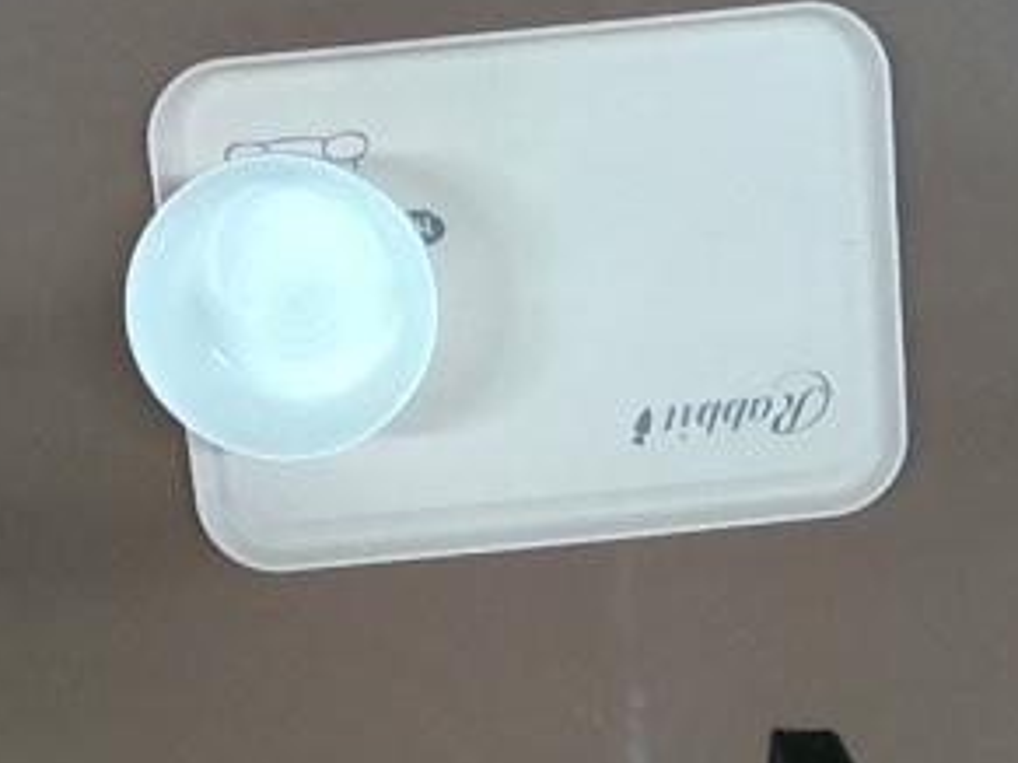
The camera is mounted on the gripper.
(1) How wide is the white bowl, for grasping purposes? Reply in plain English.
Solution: Looks like 12.0 cm.
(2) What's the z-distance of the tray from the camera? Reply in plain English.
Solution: About 57.3 cm from the camera.
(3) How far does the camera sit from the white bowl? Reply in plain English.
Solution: Roughly 55.9 cm.
